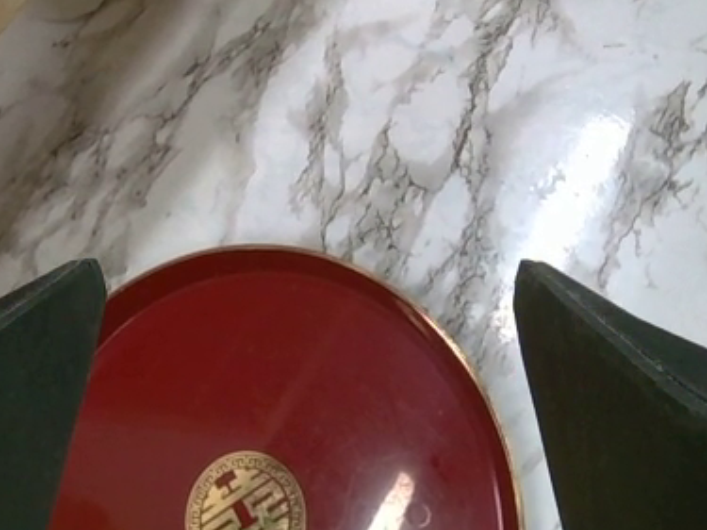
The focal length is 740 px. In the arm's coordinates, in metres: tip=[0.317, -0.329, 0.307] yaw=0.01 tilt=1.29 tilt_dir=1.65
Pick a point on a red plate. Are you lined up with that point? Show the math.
Red plate: at (315, 481)
Going straight down, the gripper lands at: (447, 422)
Error right in the image ≈ -0.074 m
Error up in the image ≈ -0.028 m
Image right, in the arm's axes = (cos(yaw), sin(yaw)) = (cos(0.01), sin(0.01)) = (1.000, 0.010)
Image up, in the arm's axes = (-sin(yaw), cos(yaw)) = (-0.010, 1.000)
Move = error right × image right + error up × image up = -0.074 × (1.000, 0.010) + (-0.028) × (-0.010, 1.000) = (-0.074, -0.029) m
Goal = tip + move = (0.317, -0.329) + (-0.074, -0.029) = (0.243, -0.358) m
Length of the move = √((-0.074)² + (-0.029)²) = 0.079 m
Lined up (within 0.02 m)? 0.079 ≥ 0.02, so no
